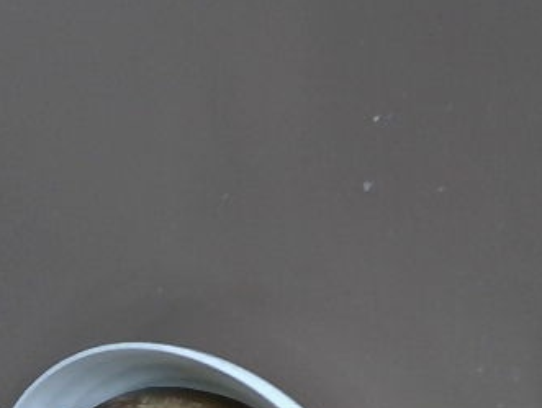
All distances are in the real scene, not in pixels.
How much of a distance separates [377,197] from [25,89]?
0.566 ft

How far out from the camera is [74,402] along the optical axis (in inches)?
12.28

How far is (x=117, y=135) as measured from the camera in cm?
31.3

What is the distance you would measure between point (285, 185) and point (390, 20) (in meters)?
0.068

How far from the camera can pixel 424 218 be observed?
24.7cm

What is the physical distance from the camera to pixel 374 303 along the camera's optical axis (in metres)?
0.258

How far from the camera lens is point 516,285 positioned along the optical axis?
23.3 centimetres

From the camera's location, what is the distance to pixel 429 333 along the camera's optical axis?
0.816 ft

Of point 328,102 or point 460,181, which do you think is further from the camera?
point 328,102

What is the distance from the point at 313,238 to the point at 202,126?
0.205 feet

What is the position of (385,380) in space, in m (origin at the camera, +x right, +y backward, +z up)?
(0.039, -0.258, -0.061)

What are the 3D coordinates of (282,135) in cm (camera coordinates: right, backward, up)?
(0.4, -27.3, 2.5)

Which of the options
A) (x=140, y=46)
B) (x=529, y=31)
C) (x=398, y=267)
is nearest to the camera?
(x=529, y=31)

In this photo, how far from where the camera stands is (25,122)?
339mm

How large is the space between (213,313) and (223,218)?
0.122ft

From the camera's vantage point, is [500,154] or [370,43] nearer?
[500,154]

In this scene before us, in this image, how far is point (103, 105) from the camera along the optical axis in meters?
0.316

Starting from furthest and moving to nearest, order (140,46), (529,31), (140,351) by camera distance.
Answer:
1. (140,46)
2. (140,351)
3. (529,31)

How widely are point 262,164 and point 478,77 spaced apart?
84 mm

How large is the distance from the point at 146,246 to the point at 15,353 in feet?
0.311

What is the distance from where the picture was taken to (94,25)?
31.6 centimetres

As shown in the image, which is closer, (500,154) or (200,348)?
(500,154)

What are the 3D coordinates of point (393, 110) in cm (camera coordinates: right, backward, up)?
(4.1, -25.1, 3.1)
